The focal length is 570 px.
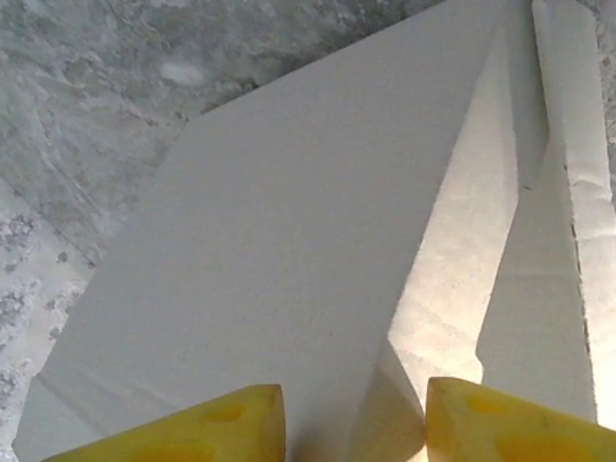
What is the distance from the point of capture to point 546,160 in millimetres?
122

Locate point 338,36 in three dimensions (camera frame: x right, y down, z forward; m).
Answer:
(0.011, -0.069, 0.195)

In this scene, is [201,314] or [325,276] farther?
[201,314]

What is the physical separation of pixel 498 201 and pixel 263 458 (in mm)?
68

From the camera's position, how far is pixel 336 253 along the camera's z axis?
0.12 metres

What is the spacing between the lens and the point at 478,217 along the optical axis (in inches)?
4.35

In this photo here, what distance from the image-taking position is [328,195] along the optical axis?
5.44 inches

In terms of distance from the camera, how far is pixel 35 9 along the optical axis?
31.5cm

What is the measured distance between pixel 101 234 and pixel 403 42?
46.6cm

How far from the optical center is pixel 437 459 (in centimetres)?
8.4

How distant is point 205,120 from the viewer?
26.6 centimetres

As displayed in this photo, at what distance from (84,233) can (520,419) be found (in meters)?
0.58

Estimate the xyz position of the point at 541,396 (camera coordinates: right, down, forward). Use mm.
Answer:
(57, 41, 137)

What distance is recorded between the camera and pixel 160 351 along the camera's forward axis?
0.17 metres

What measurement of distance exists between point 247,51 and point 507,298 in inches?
5.91

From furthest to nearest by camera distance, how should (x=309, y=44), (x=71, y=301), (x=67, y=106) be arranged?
(x=71, y=301) → (x=67, y=106) → (x=309, y=44)

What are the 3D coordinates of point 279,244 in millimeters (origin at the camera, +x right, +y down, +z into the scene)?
(-7, 3, 145)

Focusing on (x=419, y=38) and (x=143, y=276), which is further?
(x=143, y=276)

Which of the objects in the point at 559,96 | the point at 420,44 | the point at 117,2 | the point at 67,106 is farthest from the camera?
the point at 67,106

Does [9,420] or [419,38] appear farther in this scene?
[9,420]

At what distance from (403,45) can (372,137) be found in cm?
3.2

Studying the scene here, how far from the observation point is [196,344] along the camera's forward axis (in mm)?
151
